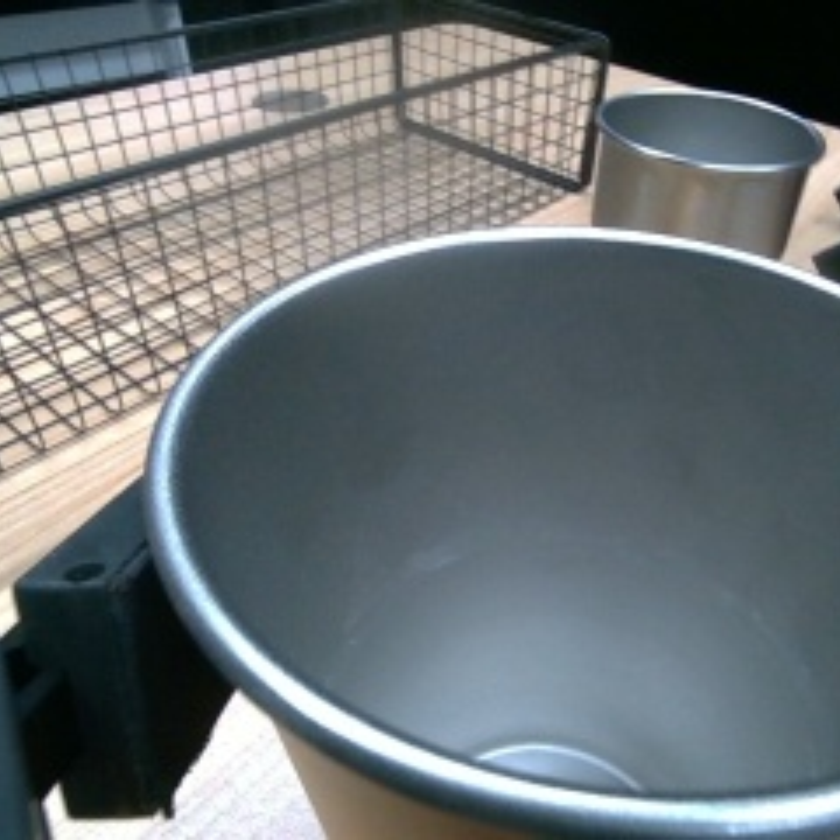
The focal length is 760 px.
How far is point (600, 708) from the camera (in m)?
0.135
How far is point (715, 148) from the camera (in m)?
0.298
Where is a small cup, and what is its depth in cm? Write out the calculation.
Position in the image: (705, 166)
Edges: (598, 148), (801, 186)
Span in the image = √((801 - 598)² + (186 - 148)²) = 207 px
Real span ≈ 6.7 cm
Distance = focal length · real span / span in the image = 760 · 6.7 / 207 = 24.6 cm
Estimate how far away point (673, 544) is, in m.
0.120
